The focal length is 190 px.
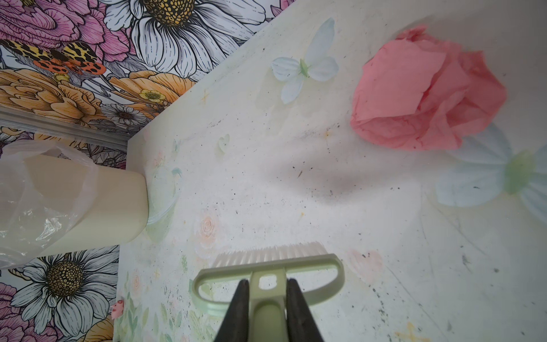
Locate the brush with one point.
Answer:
[266, 263]

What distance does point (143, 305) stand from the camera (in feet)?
1.718

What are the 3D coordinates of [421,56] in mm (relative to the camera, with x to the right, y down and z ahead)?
(127, -97, 158)

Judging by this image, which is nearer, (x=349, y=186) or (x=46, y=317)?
(x=349, y=186)

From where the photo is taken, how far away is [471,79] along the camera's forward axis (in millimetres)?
150

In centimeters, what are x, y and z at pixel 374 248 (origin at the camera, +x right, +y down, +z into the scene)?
(11.0, 6.6, 19.8)

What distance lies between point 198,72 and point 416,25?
42.1 centimetres

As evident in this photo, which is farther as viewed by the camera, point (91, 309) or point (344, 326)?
point (91, 309)

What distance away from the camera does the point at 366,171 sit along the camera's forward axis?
21.1 cm

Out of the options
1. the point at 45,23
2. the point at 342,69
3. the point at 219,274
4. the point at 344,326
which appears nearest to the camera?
the point at 219,274

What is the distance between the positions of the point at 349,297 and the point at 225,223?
221mm

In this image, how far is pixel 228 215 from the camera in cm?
34.4

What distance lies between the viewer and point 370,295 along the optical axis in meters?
0.197

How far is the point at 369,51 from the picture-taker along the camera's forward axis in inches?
8.76

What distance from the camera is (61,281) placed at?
0.598 metres

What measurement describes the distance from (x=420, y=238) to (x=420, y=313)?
0.062m

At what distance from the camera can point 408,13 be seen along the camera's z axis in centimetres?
20.2

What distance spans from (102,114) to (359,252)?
2.580 feet
